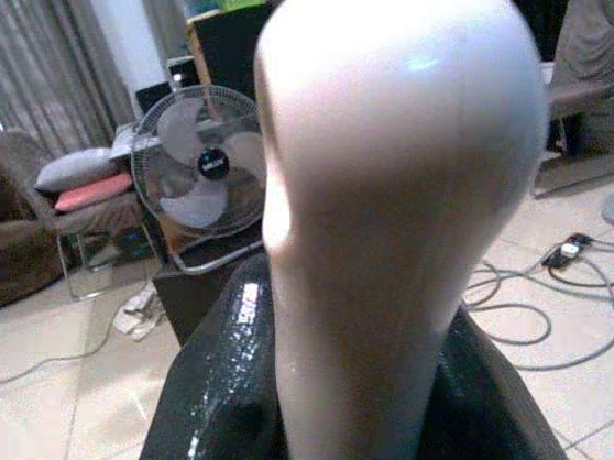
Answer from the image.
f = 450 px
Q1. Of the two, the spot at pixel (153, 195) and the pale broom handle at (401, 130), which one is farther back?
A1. Farther: the spot at pixel (153, 195)

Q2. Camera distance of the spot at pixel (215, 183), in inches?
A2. Somewhere near 52.3 in.

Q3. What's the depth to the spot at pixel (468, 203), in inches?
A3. That's 2.5 in.

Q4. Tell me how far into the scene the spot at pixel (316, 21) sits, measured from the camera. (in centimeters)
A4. The camera is 6.0 cm from the spot at pixel (316, 21).

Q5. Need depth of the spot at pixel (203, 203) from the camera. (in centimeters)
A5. The spot at pixel (203, 203) sits about 133.6 cm away.

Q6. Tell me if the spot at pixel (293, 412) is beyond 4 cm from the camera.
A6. yes

